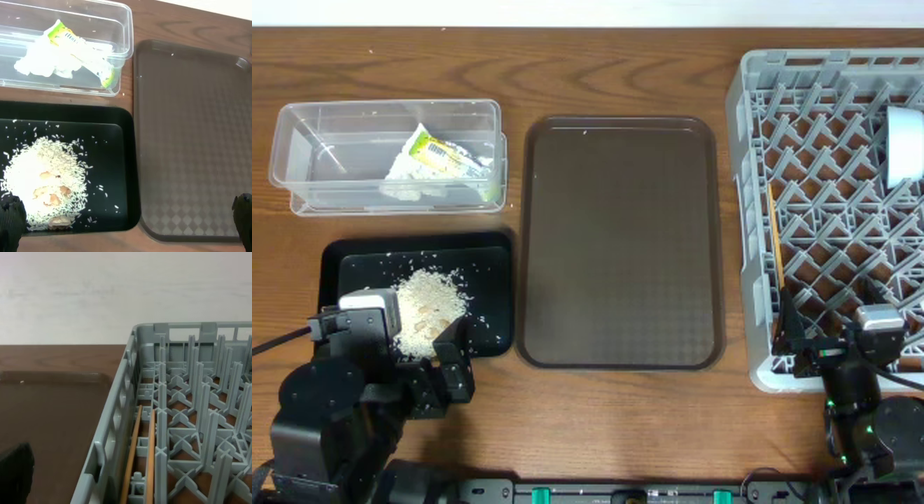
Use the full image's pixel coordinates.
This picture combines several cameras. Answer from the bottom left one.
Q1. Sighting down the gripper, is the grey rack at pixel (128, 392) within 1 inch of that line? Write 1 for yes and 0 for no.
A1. 0

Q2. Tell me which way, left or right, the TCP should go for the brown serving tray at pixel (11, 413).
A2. left

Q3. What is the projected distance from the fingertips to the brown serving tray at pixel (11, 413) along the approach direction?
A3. around 9.9 inches

